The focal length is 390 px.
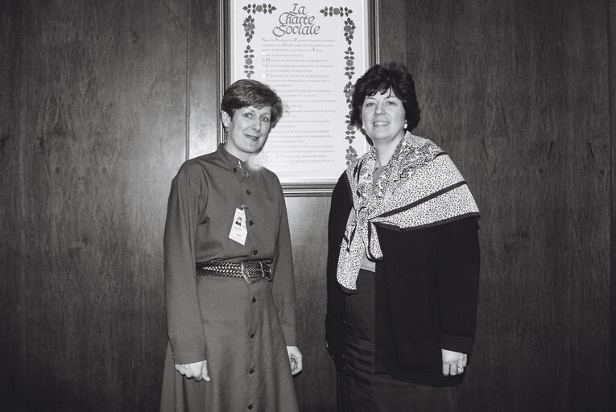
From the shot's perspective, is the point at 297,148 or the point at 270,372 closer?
the point at 270,372

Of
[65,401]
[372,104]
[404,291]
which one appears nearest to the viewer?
[404,291]

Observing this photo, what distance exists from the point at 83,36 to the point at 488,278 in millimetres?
2403

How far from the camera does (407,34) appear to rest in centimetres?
202

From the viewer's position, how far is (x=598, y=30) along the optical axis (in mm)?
2049

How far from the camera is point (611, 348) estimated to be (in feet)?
6.64

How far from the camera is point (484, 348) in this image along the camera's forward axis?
1.99 metres

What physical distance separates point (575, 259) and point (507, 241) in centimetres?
37

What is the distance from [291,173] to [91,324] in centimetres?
125

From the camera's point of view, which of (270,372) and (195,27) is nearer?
(270,372)

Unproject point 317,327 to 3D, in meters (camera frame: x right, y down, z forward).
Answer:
(0.05, 0.62, 1.98)

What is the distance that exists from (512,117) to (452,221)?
41.1 inches

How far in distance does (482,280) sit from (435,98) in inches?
38.4

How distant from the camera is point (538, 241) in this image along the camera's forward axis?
202 cm

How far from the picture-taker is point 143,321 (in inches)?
76.0

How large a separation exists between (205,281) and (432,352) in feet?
2.73

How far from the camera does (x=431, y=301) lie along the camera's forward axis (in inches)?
52.9

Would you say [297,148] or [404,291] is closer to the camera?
[404,291]

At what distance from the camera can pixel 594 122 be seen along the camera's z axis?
2.04 m

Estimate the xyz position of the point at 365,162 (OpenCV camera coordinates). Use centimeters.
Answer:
(24, -18, 162)

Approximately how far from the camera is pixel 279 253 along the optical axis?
1628mm

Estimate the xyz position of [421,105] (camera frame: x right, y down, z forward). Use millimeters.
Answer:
(591, -526, 2020)

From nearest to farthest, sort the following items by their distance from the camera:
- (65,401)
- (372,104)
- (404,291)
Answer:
1. (404,291)
2. (372,104)
3. (65,401)
